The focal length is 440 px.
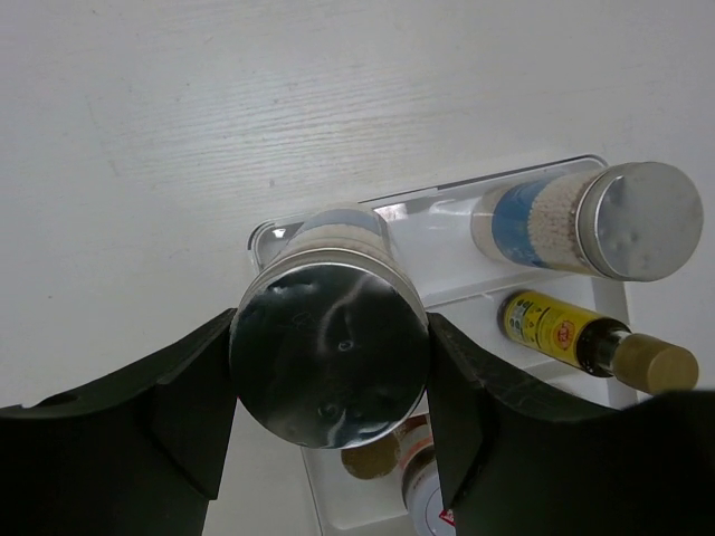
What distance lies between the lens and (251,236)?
1.102ft

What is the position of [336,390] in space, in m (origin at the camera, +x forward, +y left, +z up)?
(0.123, 0.003, -0.033)

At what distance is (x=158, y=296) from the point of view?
13.50 inches

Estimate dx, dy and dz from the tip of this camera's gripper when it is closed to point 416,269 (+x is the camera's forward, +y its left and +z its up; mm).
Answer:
(200, -59, 19)

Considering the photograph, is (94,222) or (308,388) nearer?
(308,388)

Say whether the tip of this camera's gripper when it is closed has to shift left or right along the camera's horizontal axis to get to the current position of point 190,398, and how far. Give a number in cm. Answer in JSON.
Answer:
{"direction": "left", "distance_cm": 3.1}

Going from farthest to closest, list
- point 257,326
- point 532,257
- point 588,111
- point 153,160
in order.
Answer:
point 588,111, point 153,160, point 532,257, point 257,326

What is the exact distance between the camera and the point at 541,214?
0.250 meters

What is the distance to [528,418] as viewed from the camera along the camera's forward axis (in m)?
0.060

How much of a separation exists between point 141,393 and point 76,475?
0.019m

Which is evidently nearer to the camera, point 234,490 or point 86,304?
point 86,304

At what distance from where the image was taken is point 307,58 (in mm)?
336

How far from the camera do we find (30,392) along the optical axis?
0.342 metres

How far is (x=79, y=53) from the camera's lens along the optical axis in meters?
0.323

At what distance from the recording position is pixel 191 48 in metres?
0.329

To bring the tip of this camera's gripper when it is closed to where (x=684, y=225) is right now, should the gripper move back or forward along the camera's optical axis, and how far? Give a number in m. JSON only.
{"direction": "forward", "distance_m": 0.058}

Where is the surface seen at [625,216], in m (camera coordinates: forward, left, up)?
(0.205, -0.130, 0.027)

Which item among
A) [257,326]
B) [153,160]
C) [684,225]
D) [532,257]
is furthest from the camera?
[153,160]

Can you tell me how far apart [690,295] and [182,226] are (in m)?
0.433

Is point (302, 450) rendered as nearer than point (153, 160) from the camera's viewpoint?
No

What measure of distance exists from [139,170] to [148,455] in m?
0.304

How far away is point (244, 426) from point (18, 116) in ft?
0.959

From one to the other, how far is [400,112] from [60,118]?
0.846ft

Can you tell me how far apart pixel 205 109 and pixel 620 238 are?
0.956 feet

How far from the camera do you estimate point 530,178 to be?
1.110ft

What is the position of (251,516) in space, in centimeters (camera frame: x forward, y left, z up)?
(36.5, 8.2, -20.5)

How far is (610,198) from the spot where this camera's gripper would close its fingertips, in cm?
14.9
